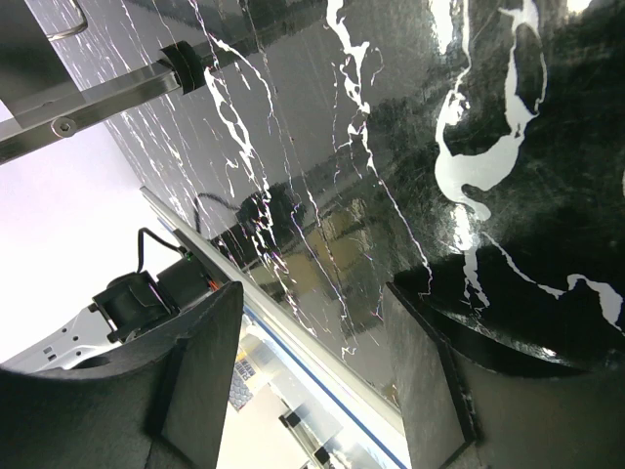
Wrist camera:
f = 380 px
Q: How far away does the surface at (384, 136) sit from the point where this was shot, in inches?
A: 4.1 in
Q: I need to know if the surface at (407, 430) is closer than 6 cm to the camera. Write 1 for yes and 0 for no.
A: 0
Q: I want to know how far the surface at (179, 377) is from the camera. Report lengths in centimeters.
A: 8.1 cm
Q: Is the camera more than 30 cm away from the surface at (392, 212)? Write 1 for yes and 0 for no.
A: 0
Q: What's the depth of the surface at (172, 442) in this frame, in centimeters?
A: 7.7 cm
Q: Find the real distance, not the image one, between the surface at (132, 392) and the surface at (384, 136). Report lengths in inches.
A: 3.3 in
